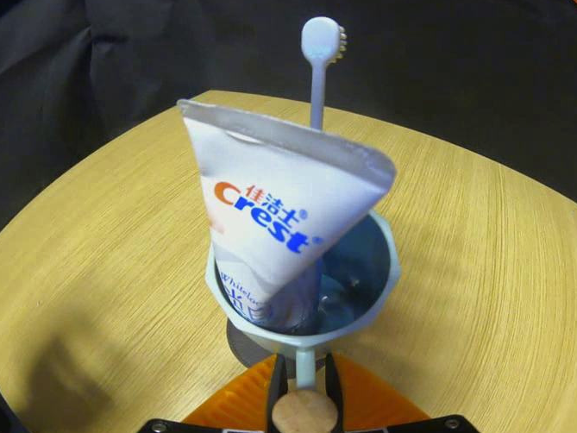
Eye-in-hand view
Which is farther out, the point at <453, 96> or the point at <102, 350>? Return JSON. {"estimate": "point at <453, 96>"}
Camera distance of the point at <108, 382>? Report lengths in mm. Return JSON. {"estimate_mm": 172}
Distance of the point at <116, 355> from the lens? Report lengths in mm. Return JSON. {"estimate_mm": 191}
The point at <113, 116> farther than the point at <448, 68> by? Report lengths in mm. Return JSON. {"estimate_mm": 391}
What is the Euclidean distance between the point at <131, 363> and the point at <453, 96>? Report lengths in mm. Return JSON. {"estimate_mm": 567}
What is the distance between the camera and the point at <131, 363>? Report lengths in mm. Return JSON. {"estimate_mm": 187}
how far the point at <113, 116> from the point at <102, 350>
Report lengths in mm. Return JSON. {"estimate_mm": 822}
